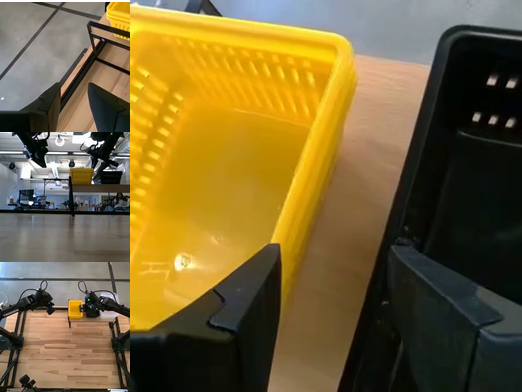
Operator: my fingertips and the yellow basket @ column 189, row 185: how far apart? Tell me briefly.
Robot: Distance is 12.0 centimetres.
